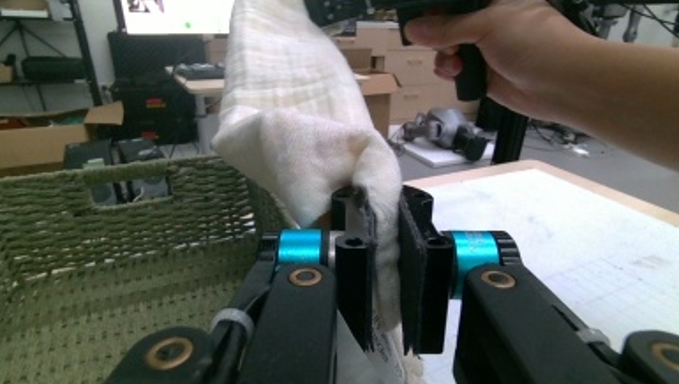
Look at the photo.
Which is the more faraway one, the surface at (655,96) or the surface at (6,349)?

surface at (6,349)

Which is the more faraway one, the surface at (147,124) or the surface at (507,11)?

surface at (147,124)

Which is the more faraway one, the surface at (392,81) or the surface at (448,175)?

surface at (392,81)

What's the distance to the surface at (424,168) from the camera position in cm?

252.8

